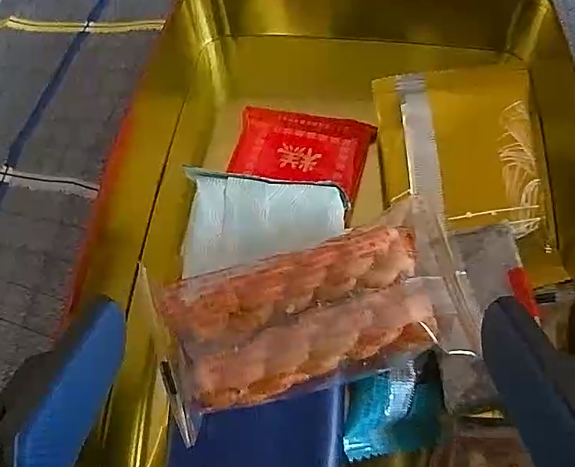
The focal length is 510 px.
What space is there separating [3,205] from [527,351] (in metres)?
0.23

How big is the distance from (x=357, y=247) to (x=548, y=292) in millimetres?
85

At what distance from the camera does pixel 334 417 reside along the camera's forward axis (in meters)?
0.15

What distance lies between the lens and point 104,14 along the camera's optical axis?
0.915 ft

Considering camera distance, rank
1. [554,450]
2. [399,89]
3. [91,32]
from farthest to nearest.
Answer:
[91,32]
[399,89]
[554,450]

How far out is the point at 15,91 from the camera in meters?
0.26

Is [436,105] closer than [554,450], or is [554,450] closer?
[554,450]

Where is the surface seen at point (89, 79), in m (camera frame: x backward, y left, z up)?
(-0.256, 0.110, 0.082)

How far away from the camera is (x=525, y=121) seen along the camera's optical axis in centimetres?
18.9

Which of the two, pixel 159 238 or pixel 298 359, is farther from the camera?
pixel 159 238

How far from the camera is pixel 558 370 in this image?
80 millimetres

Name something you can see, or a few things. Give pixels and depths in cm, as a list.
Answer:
- snack bag [306,330]: 13.8 cm
- gold tin [372,7]: 22.4 cm

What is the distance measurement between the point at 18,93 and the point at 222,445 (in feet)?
0.74

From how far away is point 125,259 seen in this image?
19.1cm

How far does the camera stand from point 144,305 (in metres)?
0.20

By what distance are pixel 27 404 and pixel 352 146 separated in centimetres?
16.5

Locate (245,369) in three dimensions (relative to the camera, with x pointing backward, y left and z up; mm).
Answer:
(-133, 11, -36)

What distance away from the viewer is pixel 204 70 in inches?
9.52
